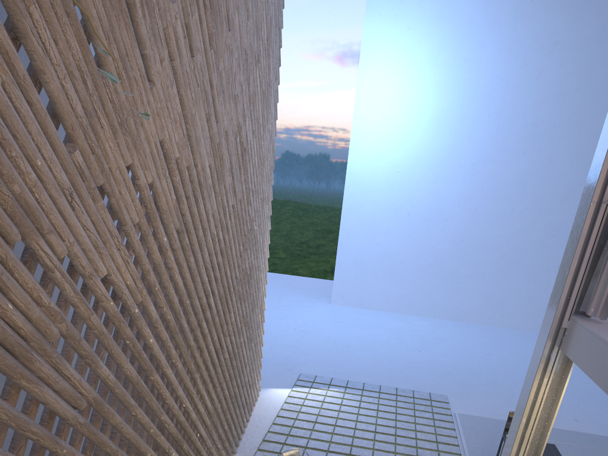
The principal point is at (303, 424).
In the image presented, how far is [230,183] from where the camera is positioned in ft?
7.91

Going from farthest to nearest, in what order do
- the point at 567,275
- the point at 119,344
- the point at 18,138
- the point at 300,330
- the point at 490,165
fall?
the point at 490,165
the point at 300,330
the point at 567,275
the point at 119,344
the point at 18,138

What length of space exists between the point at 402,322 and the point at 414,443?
435cm

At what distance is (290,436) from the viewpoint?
3.96m

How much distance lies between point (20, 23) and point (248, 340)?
281 centimetres

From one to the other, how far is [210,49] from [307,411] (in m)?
2.91

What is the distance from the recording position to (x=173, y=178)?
1.64 m

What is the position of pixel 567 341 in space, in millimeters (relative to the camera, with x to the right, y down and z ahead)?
(1229, -388, 2275)

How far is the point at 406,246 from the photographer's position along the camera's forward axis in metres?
8.07

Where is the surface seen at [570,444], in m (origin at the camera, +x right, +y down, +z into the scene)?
(2.35, 0.18, 4.31)

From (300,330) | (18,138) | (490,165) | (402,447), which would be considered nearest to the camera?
(18,138)

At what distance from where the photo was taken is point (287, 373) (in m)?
5.29

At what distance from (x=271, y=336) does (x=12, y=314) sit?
18.7ft

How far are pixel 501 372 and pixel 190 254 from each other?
5.04 m

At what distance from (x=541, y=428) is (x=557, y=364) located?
0.36m

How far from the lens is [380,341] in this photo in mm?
6807

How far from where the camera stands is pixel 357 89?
729 centimetres

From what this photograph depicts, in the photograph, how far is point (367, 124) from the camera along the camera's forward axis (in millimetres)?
7444

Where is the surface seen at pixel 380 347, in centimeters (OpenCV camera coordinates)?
(102, -104, 654)

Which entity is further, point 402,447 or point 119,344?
point 402,447

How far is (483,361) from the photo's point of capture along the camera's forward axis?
20.9 ft

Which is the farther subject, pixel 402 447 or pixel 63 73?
pixel 402 447

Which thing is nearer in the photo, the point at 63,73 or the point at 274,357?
the point at 63,73
